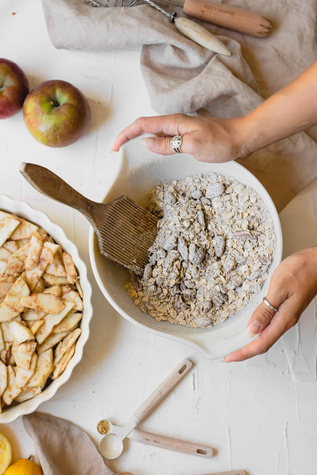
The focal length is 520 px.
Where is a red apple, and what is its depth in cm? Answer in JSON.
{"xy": [56, 113], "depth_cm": 60.3}
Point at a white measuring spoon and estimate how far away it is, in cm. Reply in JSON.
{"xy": [166, 442], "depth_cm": 61.0}
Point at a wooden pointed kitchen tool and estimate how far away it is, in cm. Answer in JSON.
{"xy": [104, 219], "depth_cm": 54.8}
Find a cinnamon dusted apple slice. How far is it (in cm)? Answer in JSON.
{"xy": [52, 322], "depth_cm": 58.5}
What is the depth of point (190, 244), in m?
0.557
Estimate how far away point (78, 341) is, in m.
0.588
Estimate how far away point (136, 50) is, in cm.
65.8
